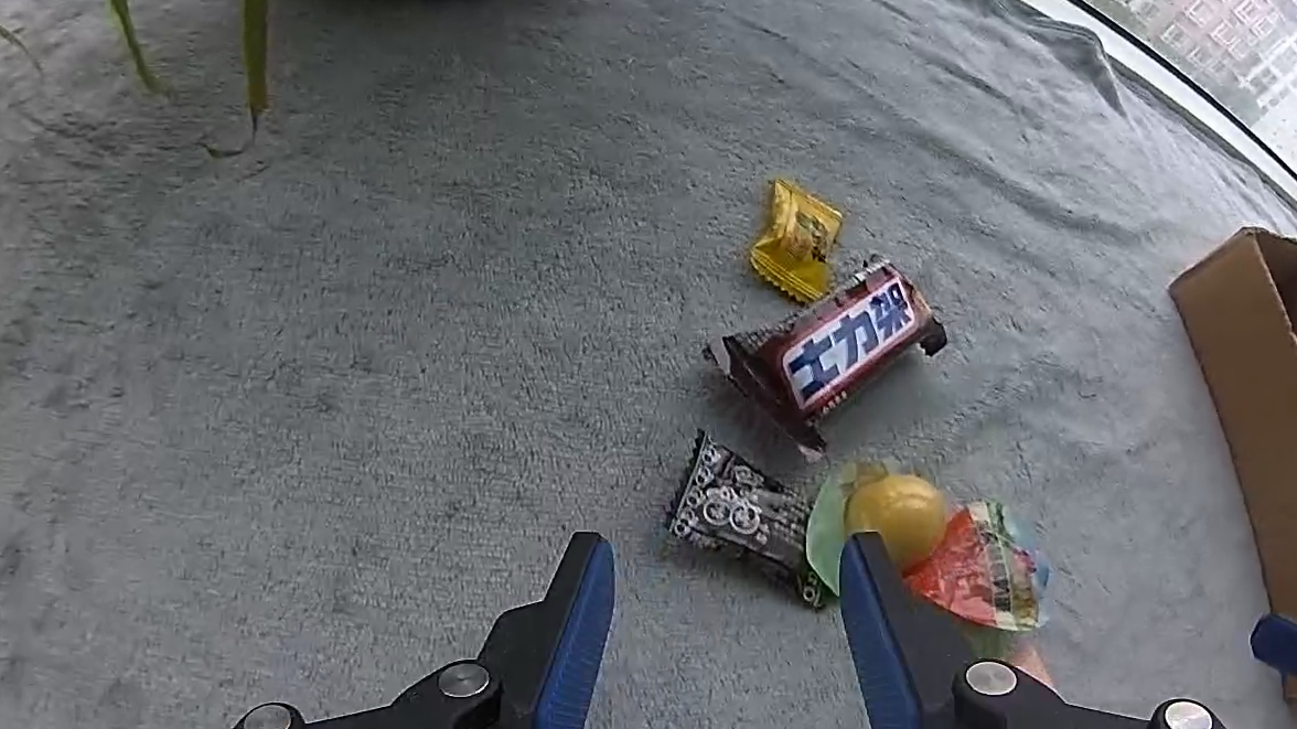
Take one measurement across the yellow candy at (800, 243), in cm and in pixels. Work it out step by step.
Real span: about 2.4 cm
Endpoints: (761, 230), (830, 253)
Span in the image = sqrt((830 - 761)^2 + (253 - 230)^2) = 73 px
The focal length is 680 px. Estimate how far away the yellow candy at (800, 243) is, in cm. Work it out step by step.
Depth = focal length * real span / span in the image = 680 * 2.4 / 73 = 22.4 cm
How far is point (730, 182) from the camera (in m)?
0.224
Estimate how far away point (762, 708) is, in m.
0.154
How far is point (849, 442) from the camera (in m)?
0.196
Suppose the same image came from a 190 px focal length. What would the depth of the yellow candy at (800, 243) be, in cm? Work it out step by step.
Depth = focal length * real span / span in the image = 190 * 2.4 / 73 = 6.2 cm
